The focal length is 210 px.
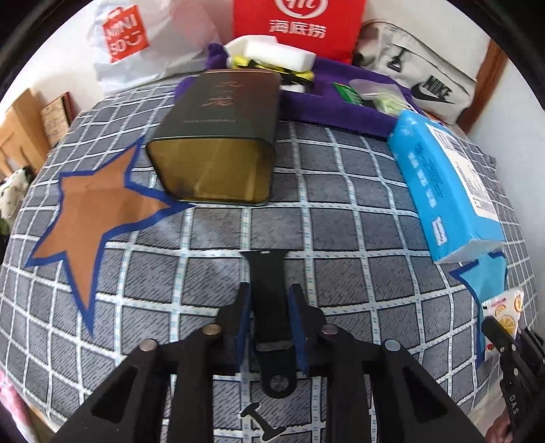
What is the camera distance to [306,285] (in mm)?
130

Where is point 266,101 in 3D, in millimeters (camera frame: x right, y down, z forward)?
(-2, -91, 119)

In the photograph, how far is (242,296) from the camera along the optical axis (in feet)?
0.33

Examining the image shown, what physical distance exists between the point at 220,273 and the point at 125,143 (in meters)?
0.19

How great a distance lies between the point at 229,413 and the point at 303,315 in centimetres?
7.9

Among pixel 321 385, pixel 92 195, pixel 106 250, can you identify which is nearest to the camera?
pixel 321 385

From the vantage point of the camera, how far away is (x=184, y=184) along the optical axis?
135mm

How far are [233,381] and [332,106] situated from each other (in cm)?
25.1

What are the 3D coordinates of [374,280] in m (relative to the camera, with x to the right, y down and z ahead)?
(0.075, 0.031, 0.134)

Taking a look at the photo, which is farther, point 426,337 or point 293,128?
point 293,128

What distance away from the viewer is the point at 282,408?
94 mm

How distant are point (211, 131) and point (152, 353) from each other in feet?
0.35

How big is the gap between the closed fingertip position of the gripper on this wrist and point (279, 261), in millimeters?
20

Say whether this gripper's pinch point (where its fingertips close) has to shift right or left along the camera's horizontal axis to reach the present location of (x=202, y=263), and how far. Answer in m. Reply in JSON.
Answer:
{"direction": "left", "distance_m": 0.043}

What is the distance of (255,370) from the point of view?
4.05 inches

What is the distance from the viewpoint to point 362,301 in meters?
0.13

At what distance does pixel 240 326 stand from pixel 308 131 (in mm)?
197

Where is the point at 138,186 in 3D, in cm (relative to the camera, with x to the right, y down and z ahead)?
(-11.4, -4.4, 15.3)

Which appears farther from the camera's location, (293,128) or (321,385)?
(293,128)

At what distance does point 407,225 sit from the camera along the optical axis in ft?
0.52

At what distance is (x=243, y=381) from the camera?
0.324 ft

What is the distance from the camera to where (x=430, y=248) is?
14.8cm

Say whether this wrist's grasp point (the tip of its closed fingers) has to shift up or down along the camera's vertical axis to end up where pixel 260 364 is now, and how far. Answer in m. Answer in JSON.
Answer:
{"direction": "down", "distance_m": 0.038}

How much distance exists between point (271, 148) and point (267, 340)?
107 millimetres

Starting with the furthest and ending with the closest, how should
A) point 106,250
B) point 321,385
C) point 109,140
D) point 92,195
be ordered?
1. point 109,140
2. point 92,195
3. point 106,250
4. point 321,385

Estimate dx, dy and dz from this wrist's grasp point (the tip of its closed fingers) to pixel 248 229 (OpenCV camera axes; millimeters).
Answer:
(-14, -40, 13)

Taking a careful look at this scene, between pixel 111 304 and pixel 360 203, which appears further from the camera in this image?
pixel 360 203
